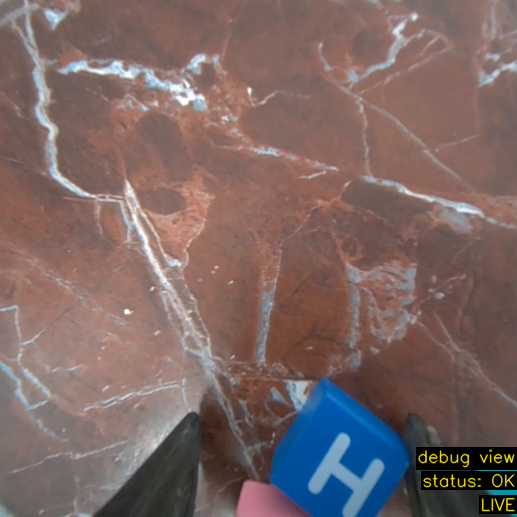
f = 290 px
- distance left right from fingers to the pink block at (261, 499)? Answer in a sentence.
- Centering the tool tip on the pink block at (261, 499) calls for a sideways translation of 0.4 in to the left.
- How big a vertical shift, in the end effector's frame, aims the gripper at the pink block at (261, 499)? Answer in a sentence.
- For the arm to point straight at the pink block at (261, 499), its up/down shift in the gripper's own frame is 0.7 in down.
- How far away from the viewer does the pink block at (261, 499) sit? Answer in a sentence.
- From the viewpoint of this photo, the pink block at (261, 499) is 3.7 in away.
